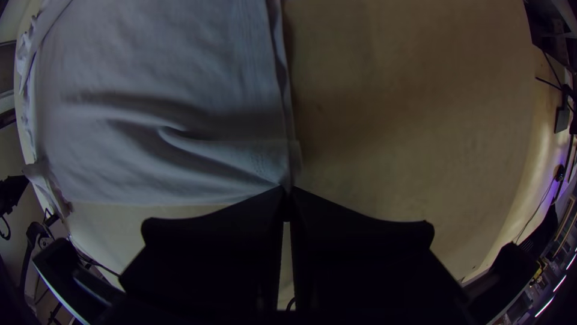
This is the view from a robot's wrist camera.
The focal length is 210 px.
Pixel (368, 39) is 0.000 metres above the work surface.
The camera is 0.130 metres above the work surface.
